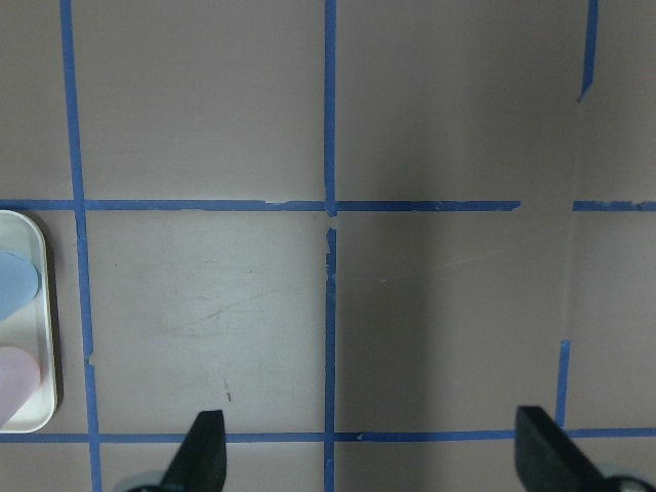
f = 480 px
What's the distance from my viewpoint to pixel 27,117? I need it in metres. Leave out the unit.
0.444
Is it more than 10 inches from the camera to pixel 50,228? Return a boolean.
True
